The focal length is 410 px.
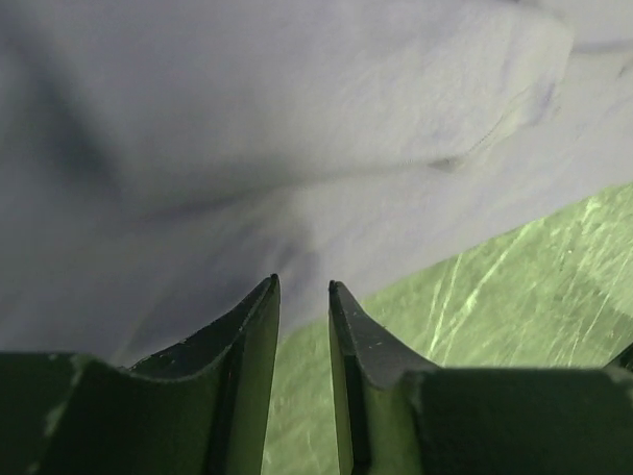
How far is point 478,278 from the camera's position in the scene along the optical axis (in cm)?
26.4

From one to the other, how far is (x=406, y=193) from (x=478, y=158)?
51 millimetres

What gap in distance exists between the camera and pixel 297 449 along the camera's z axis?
231 mm

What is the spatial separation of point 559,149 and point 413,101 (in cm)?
13.9

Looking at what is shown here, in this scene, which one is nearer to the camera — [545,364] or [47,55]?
[47,55]

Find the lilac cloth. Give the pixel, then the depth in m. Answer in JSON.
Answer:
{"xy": [300, 122], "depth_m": 0.148}

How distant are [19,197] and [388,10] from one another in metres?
0.137

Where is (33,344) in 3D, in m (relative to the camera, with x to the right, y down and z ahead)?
(-0.090, 0.034, 0.129)

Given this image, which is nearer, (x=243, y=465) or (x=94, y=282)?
(x=243, y=465)

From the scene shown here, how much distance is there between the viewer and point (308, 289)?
0.607 ft

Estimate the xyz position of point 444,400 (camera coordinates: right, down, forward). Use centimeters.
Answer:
(1.0, 1.3, 3.2)

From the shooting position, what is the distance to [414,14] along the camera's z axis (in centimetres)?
15.7

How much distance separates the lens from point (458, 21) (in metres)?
0.169

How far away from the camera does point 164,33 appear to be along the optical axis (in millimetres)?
115

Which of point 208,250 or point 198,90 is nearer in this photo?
point 198,90

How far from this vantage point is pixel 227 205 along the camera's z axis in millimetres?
148

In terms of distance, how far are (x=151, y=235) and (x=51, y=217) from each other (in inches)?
1.15

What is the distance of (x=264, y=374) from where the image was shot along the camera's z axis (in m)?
0.121
